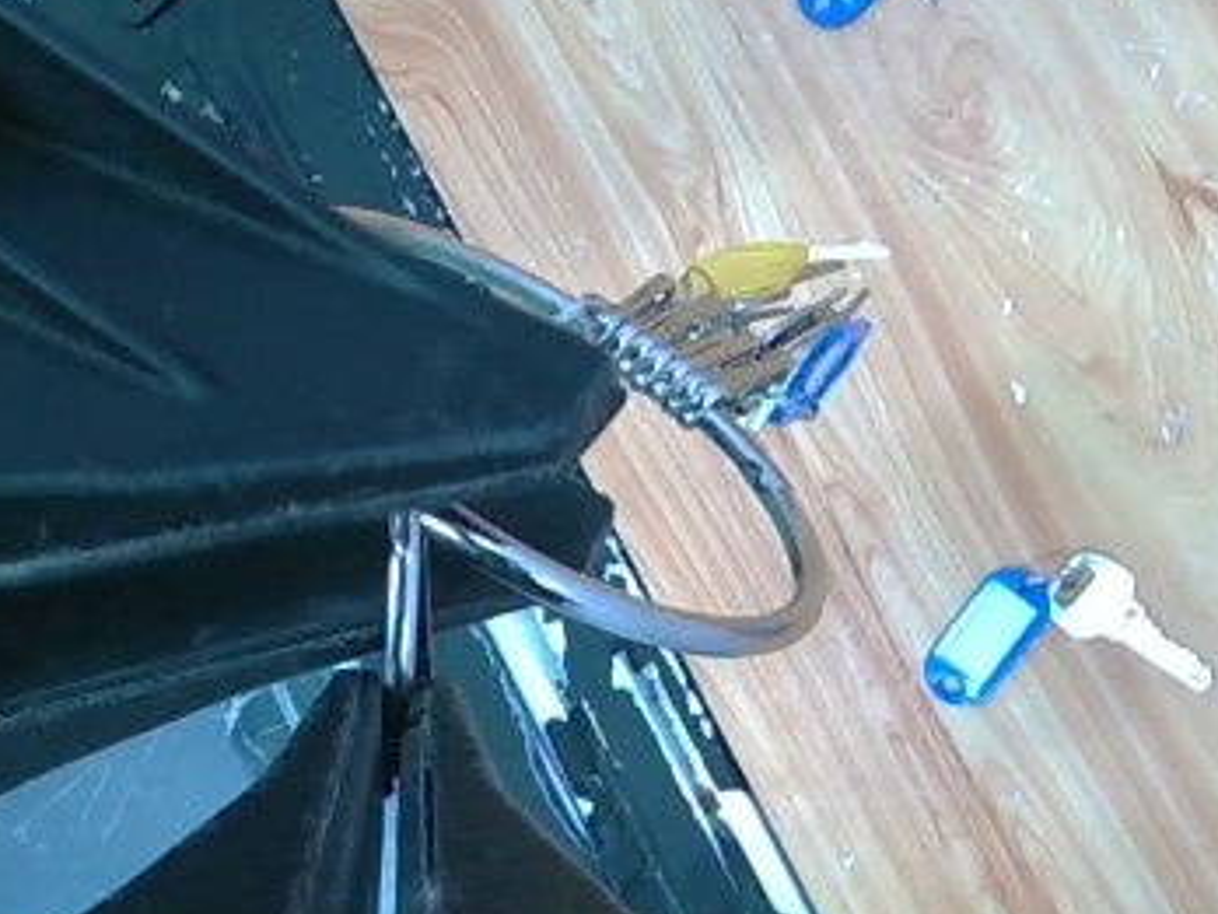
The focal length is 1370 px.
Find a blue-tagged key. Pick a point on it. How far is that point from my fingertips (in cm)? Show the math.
Where the fingertips would meet: pixel (396, 710), depth ≈ 14.9 cm
Blue-tagged key: pixel (999, 625), depth ≈ 42.1 cm
Forward = object depth - fingertip depth = 42.1 - 14.9 = 27.2 cm
Right of the fingertips ≈ 17.5 cm
Down from the fingertips ≈ 1.0 cm
Straight-line distance = sqrt(forward^2 + right^2 + down^2) = sqrt(27.2^2 + 17.5^2 + 1.0^2) = 32.4 cm
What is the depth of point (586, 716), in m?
0.496
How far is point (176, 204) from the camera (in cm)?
13.5
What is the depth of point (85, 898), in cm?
62.7
